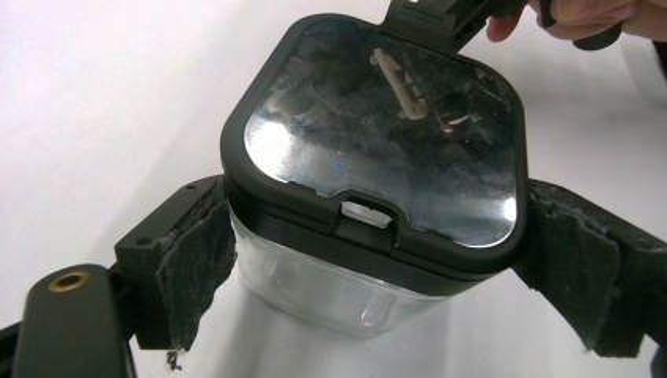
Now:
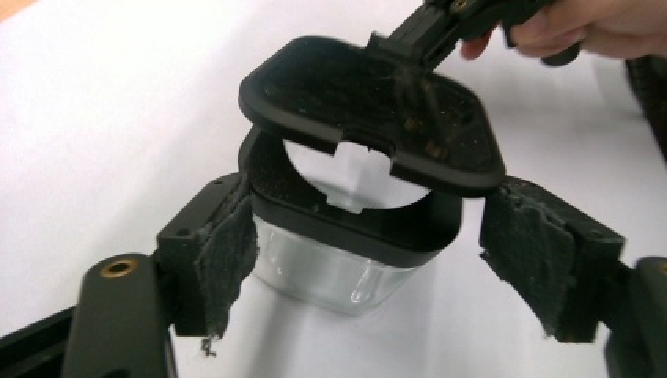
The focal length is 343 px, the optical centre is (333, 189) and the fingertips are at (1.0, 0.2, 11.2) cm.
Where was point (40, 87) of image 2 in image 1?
[2, 68]
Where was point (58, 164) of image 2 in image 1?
[21, 158]
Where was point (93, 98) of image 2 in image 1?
[66, 82]
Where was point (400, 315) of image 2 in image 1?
[418, 336]
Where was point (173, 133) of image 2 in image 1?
[158, 123]
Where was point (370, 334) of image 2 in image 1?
[385, 359]
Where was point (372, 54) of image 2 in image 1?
[390, 33]
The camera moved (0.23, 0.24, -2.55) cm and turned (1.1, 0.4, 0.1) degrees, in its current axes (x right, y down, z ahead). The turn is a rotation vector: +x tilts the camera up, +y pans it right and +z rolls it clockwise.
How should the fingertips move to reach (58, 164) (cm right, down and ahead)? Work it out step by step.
In image 1: (21, 158)
Lens distortion: small
With the camera's turn undone = (21, 158) rotated by (-1.1, -0.4, -0.1) degrees = (17, 165)
Disparity in x = 17 - 58 = -41 px
Pixels from centre = 17 - 333 = -316 px
Depth = (focal length × move right - pixels from centre × move ahead) / disparity = (343 × 0.23 - (-316) × (-2.55)) / (-41) = (78.89 - 805.8) / (-41) = -726.91 / (-41) = 17.7 cm
Right of the camera ≈ -14.4 cm
Down from the camera ≈ -1.3 cm
Offset = (right, down, depth) - fingertips = (-14.4, -1.3, 17.7) - (1.0, 0.2, 11.2) = (-15.4, -1.5, 6.5) cm
If I closed now, would that point be between the fingertips? no
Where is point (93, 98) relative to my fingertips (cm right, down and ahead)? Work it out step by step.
In image 1: (66, 82)
Lens distortion: small
With the camera's turn undone = (66, 82) rotated by (-1.1, -0.4, -0.1) degrees = (64, 89)
Disparity in x = 64 - 93 = -29 px
Pixels from centre = 64 - 333 = -269 px
Depth = (focal length × move right - pixels from centre × move ahead) / disparity = (343 × 0.23 - (-269) × (-2.55)) / (-29) = (78.89 - 685.95) / (-29) = -607.06 / (-29) = 20.9 cm
Right of the camera ≈ -14.8 cm
Down from the camera ≈ -5.6 cm
Offset = (right, down, depth) - fingertips = (-14.8, -5.6, 20.9) - (1.0, 0.2, 11.2) = (-15.8, -5.8, 9.7) cm
If I closed now, would that point be between the fingertips? no
